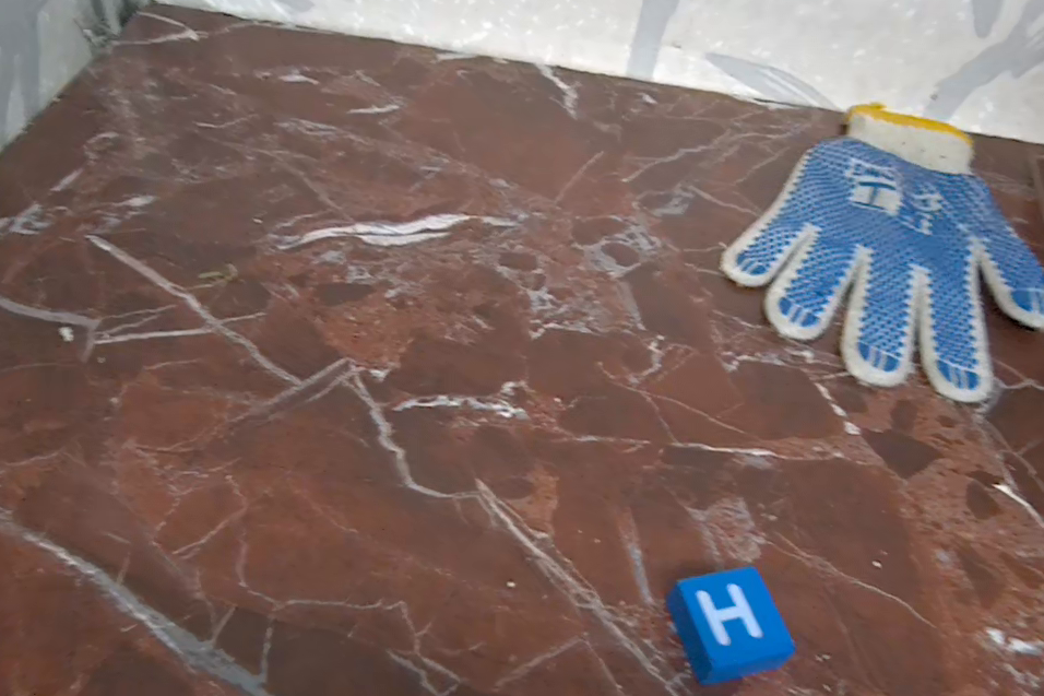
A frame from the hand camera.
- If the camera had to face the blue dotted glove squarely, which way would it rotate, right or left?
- right
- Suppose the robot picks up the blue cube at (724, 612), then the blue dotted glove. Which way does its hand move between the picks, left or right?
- right
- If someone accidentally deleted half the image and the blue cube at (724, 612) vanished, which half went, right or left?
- right
